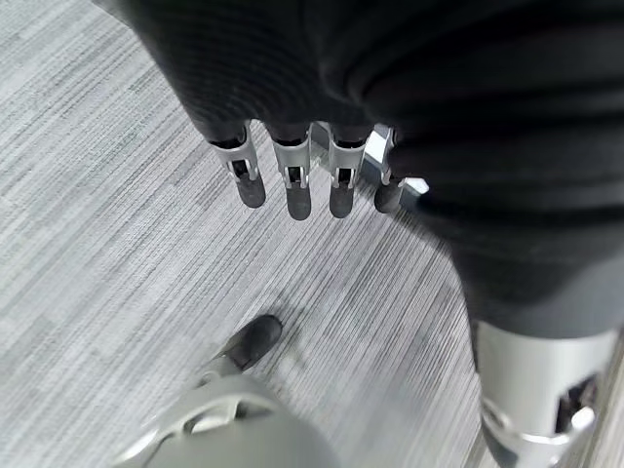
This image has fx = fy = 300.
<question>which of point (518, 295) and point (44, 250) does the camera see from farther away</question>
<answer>The more distant is point (44, 250).</answer>
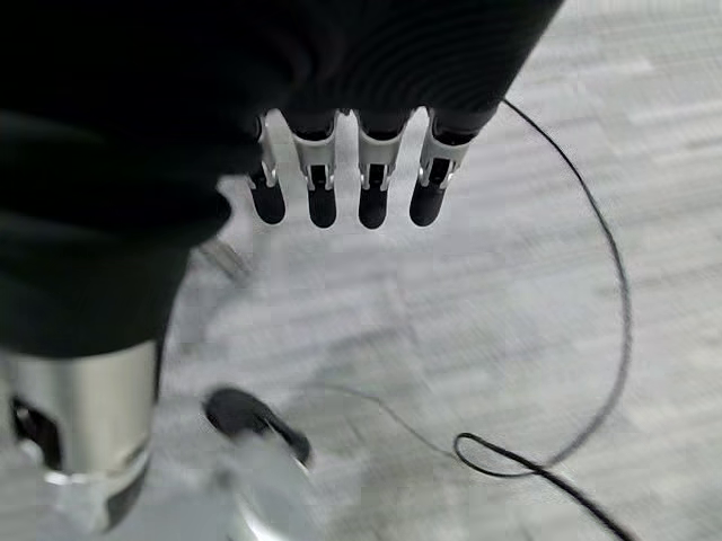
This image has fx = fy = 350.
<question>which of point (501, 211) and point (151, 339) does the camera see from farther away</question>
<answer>The more distant is point (501, 211).</answer>
